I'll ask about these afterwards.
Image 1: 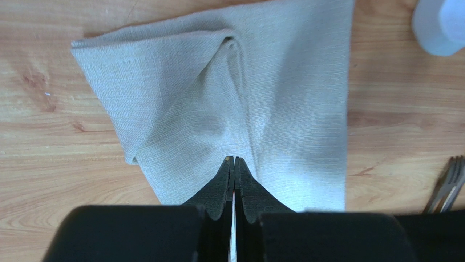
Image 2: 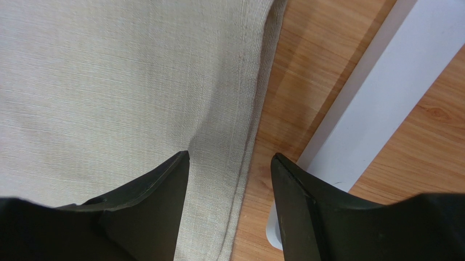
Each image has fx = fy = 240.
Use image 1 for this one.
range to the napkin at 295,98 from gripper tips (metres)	0.072
